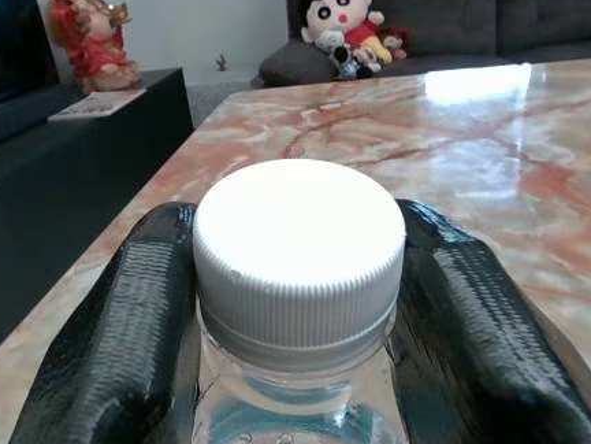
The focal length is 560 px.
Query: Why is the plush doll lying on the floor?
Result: It isn't; it's on the sofa.
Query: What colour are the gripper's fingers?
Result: Black
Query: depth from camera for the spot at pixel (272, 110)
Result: 76 cm
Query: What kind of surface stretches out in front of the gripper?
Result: It is a glossy, marble-patterned tabletop in cream and reddish-brown tones.
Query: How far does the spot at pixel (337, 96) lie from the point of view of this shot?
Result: 79 cm
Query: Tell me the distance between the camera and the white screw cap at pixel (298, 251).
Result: 7 cm
